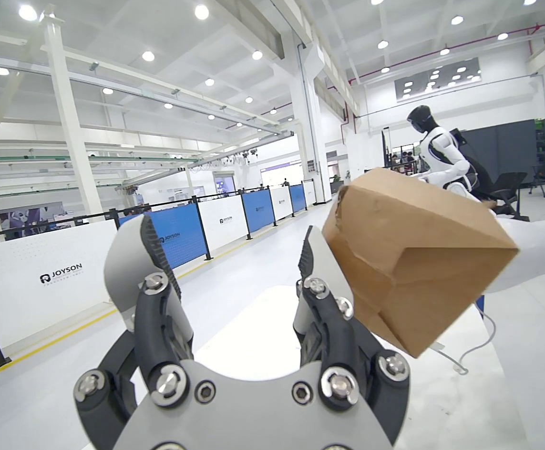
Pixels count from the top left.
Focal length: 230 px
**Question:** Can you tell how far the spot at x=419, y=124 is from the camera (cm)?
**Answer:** 216.4

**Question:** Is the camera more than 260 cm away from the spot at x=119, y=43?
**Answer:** Yes.

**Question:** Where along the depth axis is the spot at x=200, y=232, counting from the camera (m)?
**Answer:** 3.756

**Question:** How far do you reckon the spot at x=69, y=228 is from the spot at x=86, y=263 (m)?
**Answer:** 0.404

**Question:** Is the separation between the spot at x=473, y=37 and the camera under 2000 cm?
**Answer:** Yes.

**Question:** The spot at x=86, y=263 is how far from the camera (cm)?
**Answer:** 220.8

